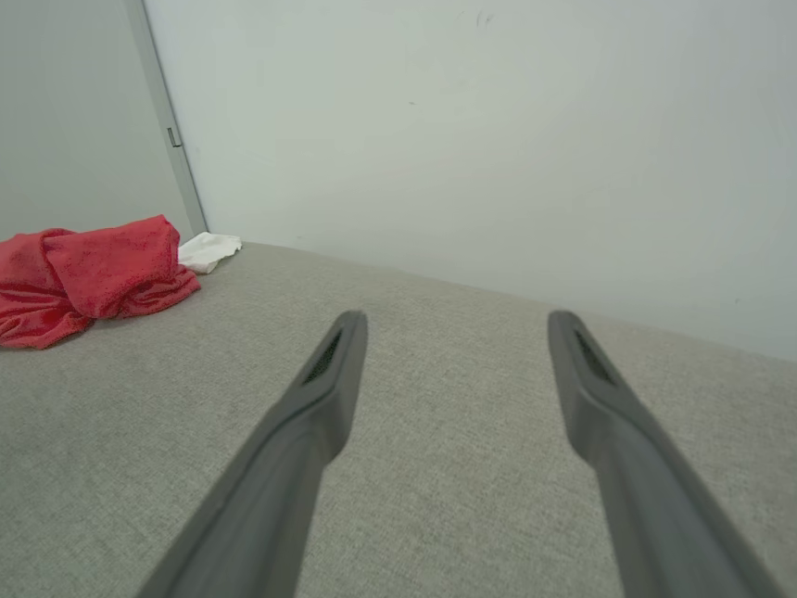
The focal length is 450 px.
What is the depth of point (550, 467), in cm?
23.2
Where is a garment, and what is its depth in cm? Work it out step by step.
Pixel: (68, 280)
Opposite edges: (52, 229), (83, 329)
Apparent span = √((83 - 52)² + (329 - 229)²) = 105 px
True span ≈ 8.6 cm
Depth = focal length × true span / apparent span = 450 × 8.6 / 105 = 36.9 cm
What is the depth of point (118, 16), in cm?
73.9
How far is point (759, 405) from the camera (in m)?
0.28
